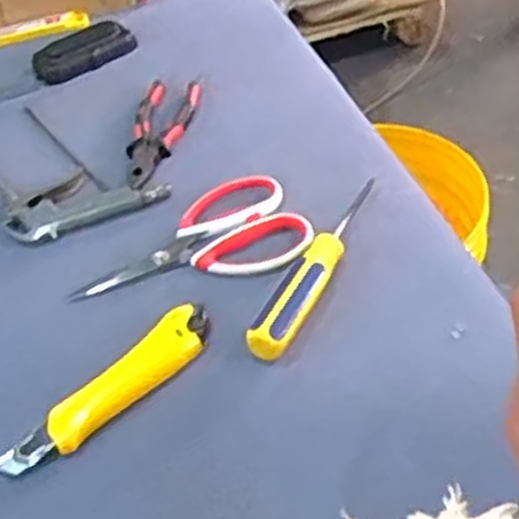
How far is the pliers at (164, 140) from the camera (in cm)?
79.7
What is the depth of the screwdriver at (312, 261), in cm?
64.5
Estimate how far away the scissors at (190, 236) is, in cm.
68.3
